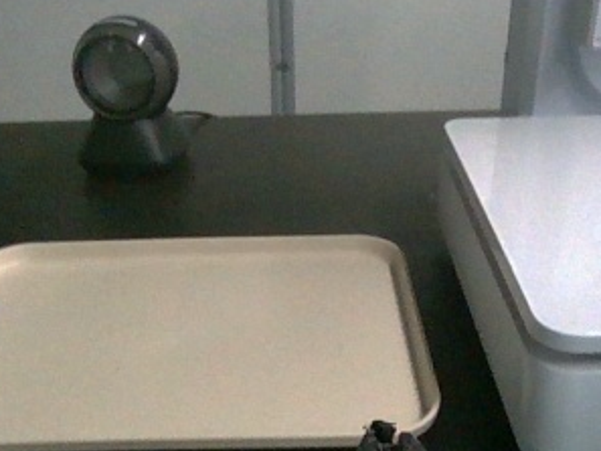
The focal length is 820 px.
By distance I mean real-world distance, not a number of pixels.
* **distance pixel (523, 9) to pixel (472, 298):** 0.294 m
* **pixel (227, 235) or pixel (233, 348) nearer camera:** pixel (233, 348)
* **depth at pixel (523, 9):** 0.664 m
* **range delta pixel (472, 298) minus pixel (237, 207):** -0.202 m
